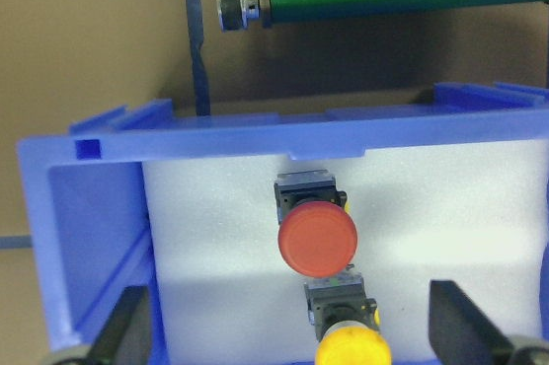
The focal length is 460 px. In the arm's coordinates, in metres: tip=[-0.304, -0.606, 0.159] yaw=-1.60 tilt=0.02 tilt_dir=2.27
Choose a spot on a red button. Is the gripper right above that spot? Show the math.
Red button: at (317, 232)
Where the gripper would land: (278, 223)
Offset right in the picture ≈ 0.019 m
Offset up in the picture ≈ -0.002 m
Picture right, in the arm's axes = (cos(yaw), sin(yaw)) = (cos(-1.60), sin(-1.60)) = (-0.029, -1.000)
Picture up, in the arm's axes = (-sin(yaw), cos(yaw)) = (1.000, -0.029)
Move = offset right * picture right + offset up * picture up = 0.019 * (-0.029, -1.000) + (-0.002) * (1.000, -0.029) = (-0.003, -0.019) m
Goal = tip + move = (-0.304, -0.606) + (-0.003, -0.019) = (-0.307, -0.625) m
Length of the move = sqrt((-0.003)^2 + (-0.019)^2) = 0.019 m
Lined up (within 0.02 m)? 0.019 < 0.02, so yes
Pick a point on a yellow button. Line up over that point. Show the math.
Yellow button: at (351, 345)
Where the gripper would land: (278, 223)
Offset right in the picture ≈ 0.035 m
Offset up in the picture ≈ -0.061 m
Picture right, in the arm's axes = (cos(yaw), sin(yaw)) = (cos(-1.60), sin(-1.60)) = (-0.029, -1.000)
Picture up, in the arm's axes = (-sin(yaw), cos(yaw)) = (1.000, -0.029)
Move = offset right * picture right + offset up * picture up = 0.035 * (-0.029, -1.000) + (-0.061) * (1.000, -0.029) = (-0.062, -0.033) m
Goal = tip + move = (-0.304, -0.606) + (-0.062, -0.033) = (-0.366, -0.639) m
Length of the move = sqrt((-0.062)^2 + (-0.033)^2) = 0.070 m
Lined up to begin with (within 0.02 m)? 0.070 >= 0.02, so no
